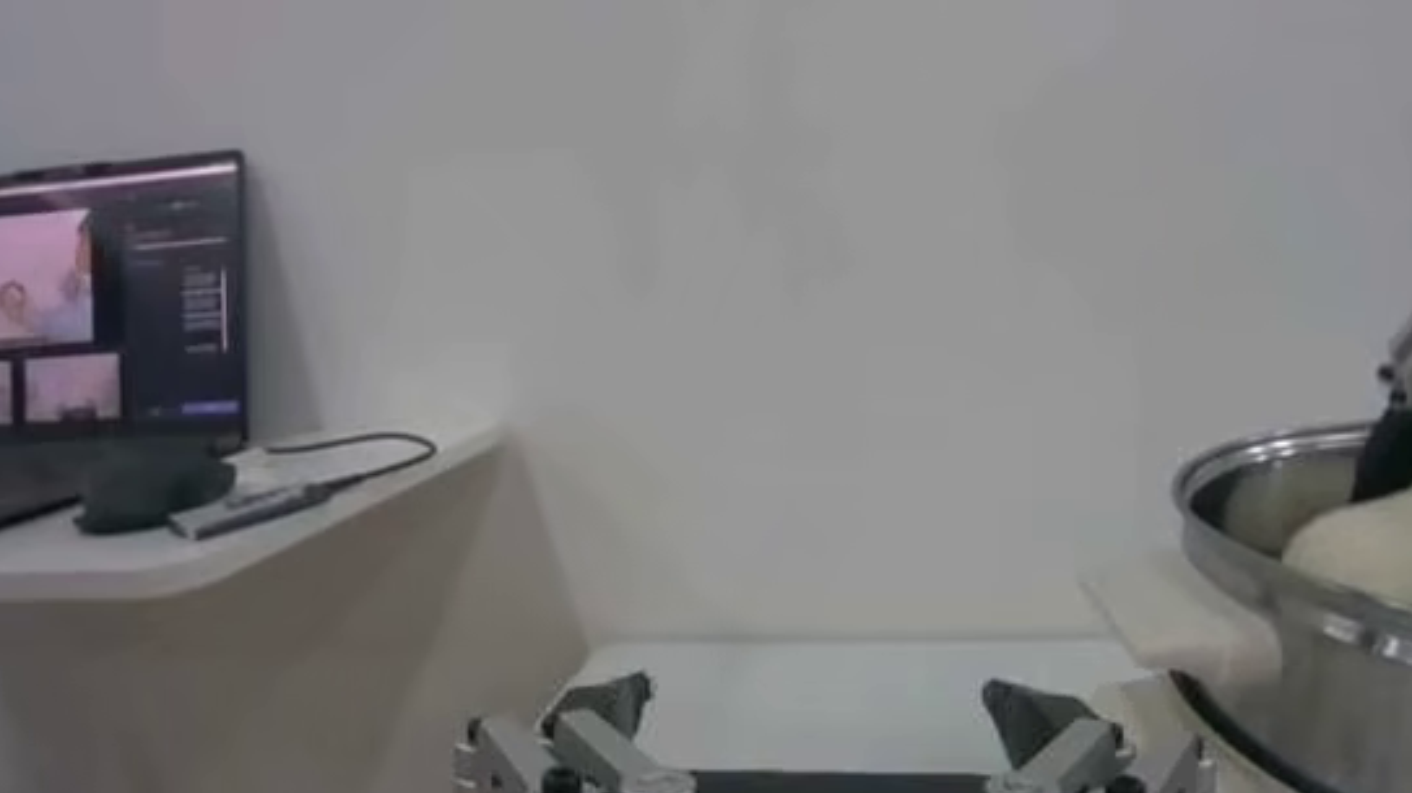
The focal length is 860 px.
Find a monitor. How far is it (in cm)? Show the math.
Location: (97, 250)
Endpoints: (98, 165), (98, 435)
Span in the image = 435 - 165 = 270 px
Actual span ≈ 24.5 cm
Distance from the camera = focal length * actual span / span in the image = 860 * 24.5 / 270 = 78.0 cm
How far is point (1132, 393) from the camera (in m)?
0.660
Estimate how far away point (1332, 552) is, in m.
0.318
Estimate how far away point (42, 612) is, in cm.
90.4
